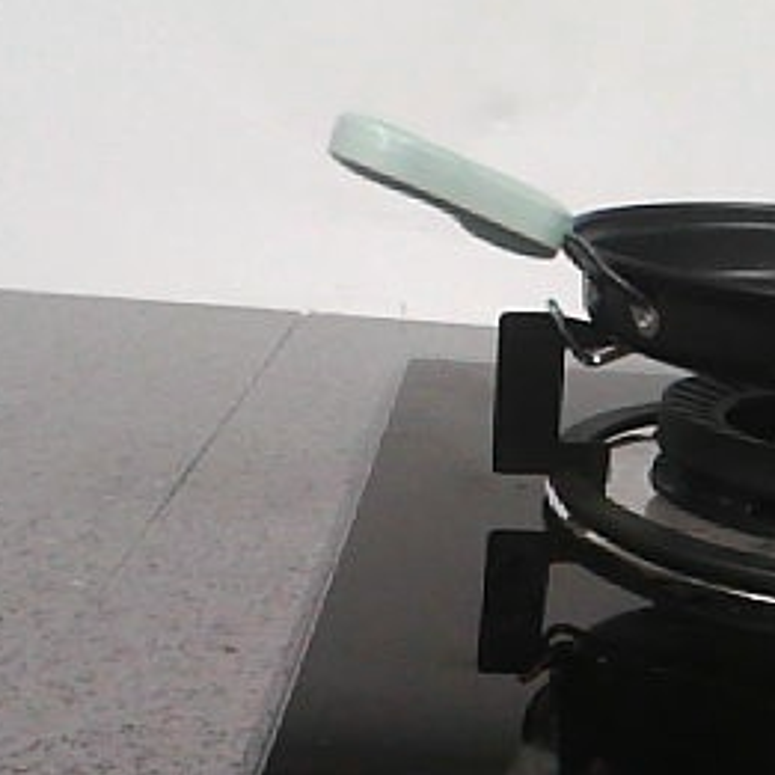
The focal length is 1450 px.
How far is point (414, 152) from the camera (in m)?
0.34
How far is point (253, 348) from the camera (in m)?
0.65
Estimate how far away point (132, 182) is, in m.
0.70
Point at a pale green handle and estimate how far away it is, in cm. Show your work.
Pixel: (512, 215)
Edge pixels: (334, 126), (562, 240)
Span in pixels = √((562 - 334)² + (240 - 126)²) = 255 px
True span ≈ 6.2 cm
Depth = focal length × true span / span in pixels = 1450 × 6.2 / 255 = 35.3 cm
